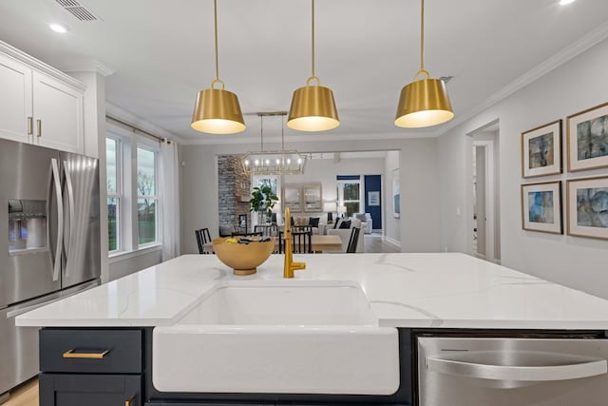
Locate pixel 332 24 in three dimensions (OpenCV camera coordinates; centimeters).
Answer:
(20, -130, 242)

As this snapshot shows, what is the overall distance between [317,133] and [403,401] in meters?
5.22

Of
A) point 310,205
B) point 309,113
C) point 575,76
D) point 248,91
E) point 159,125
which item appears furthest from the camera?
point 310,205

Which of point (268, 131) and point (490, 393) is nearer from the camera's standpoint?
point (490, 393)

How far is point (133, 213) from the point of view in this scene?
15.1 ft

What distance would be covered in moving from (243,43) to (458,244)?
441cm

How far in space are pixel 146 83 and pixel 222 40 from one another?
4.41ft

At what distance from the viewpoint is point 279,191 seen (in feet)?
38.9

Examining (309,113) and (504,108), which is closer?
(309,113)

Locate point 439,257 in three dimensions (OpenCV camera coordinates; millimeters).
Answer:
(831, 332, 2043)

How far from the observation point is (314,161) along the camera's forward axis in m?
12.0

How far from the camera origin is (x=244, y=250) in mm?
1503

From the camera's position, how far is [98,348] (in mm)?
988

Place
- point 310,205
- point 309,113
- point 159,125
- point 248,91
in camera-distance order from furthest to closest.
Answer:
point 310,205
point 159,125
point 248,91
point 309,113

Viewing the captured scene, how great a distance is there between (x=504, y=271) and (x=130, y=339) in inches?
63.0

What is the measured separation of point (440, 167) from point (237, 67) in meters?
4.24

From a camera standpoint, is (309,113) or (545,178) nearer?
(309,113)

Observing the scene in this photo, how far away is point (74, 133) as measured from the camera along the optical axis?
9.29 ft

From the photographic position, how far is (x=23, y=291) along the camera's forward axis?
7.17 ft

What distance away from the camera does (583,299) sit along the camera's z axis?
113 centimetres

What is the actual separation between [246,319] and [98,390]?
1.88 ft

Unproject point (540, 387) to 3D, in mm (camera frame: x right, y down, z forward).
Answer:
(636, 496, 897)

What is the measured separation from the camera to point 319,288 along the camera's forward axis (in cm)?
144
